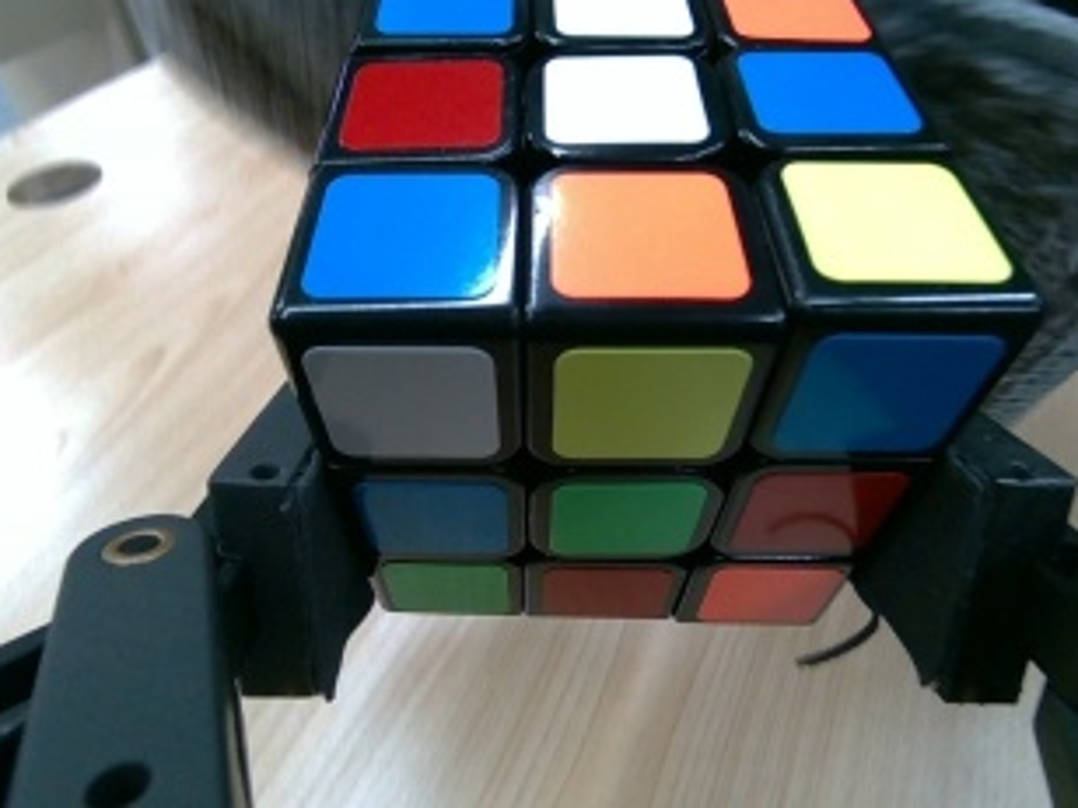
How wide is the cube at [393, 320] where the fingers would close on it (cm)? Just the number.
2.0
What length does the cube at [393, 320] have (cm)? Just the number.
2.9
